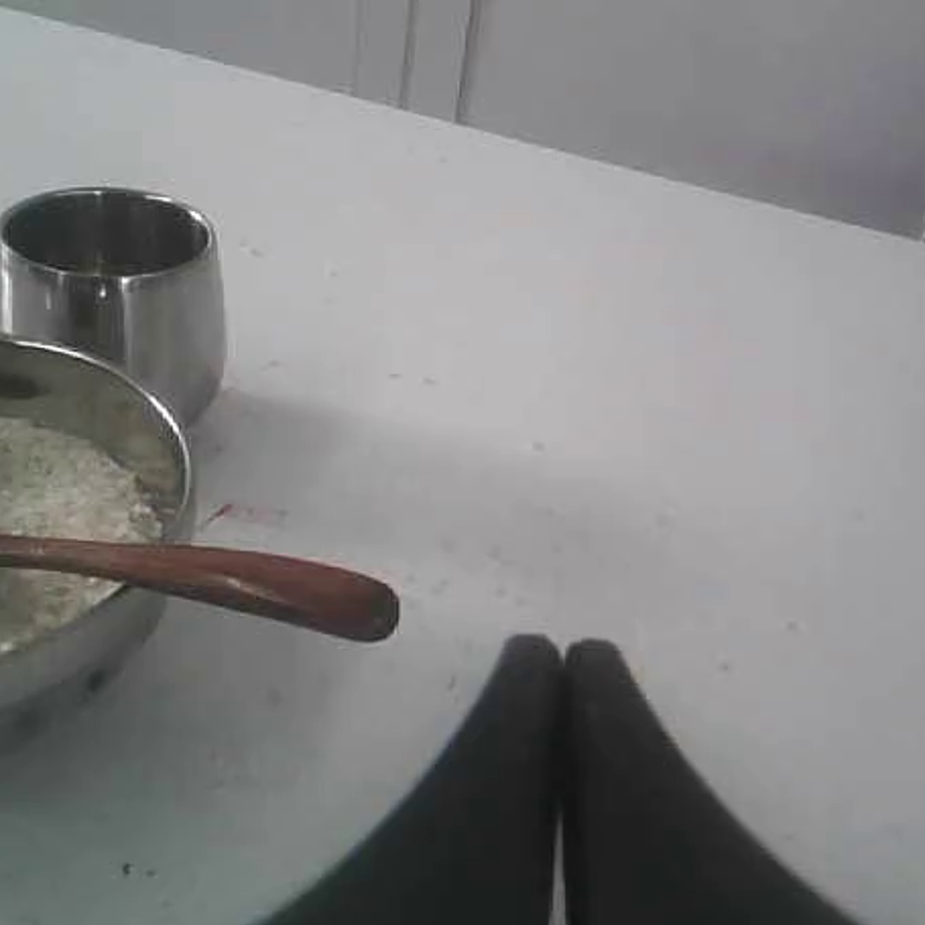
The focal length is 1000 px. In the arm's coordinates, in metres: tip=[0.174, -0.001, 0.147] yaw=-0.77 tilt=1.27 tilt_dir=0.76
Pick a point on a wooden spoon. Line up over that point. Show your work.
Wooden spoon: at (222, 580)
Going straight down, the gripper lands: below the picture
Gap right in the picture ≈ -0.068 m
Gap up in the picture ≈ 0.094 m
Picture right, in the arm's axes = (cos(yaw), sin(yaw)) = (cos(-0.77), sin(-0.77)) = (0.718, -0.696)
Picture up, in the arm's axes = (-sin(yaw), cos(yaw)) = (0.696, 0.718)
Move = gap right × picture right + gap up × picture up = -0.068 × (0.718, -0.696) + 0.094 × (0.696, 0.718) = (0.017, 0.115) m
New position = tip + move = (0.174, -0.001) + (0.017, 0.115) = (0.191, 0.114) m
Distance to move = √(0.017² + 0.115²) = 0.116 m
Lined up to begin with (within 0.02 m)? 0.116 ≥ 0.02, so no
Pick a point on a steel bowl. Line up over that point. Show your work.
Steel bowl: at (108, 417)
Going straight down, the gripper lands: below the picture
Gap right in the picture ≈ -0.125 m
Gap up in the picture ≈ 0.176 m
Picture right, in the arm's axes = (cos(yaw), sin(yaw)) = (cos(-0.77), sin(-0.77)) = (0.718, -0.696)
Picture up, in the arm's axes = (-sin(yaw), cos(yaw)) = (0.696, 0.718)
Move = gap right × picture right + gap up × picture up = -0.125 × (0.718, -0.696) + 0.176 × (0.696, 0.718) = (0.033, 0.213) m
New position = tip + move = (0.174, -0.001) + (0.033, 0.213) = (0.207, 0.212) m
Distance to move = √(0.033² + 0.213²) = 0.216 m
Lined up to begin with (within 0.02 m)? 0.216 ≥ 0.02, so no
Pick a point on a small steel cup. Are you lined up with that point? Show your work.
Small steel cup: at (110, 285)
Going straight down, the gripper lands: below the picture
Gap right in the picture ≈ -0.139 m
Gap up in the picture ≈ 0.226 m
Picture right, in the arm's axes = (cos(yaw), sin(yaw)) = (cos(-0.77), sin(-0.77)) = (0.718, -0.696)
Picture up, in the arm's axes = (-sin(yaw), cos(yaw)) = (0.696, 0.718)
Move = gap right × picture right + gap up × picture up = -0.139 × (0.718, -0.696) + 0.226 × (0.696, 0.718) = (0.057, 0.259) m
New position = tip + move = (0.174, -0.001) + (0.057, 0.259) = (0.231, 0.258) m
Distance to move = √(0.057² + 0.259²) = 0.265 m
Lined up (within 0.02 m)? 0.265 ≥ 0.02, so no
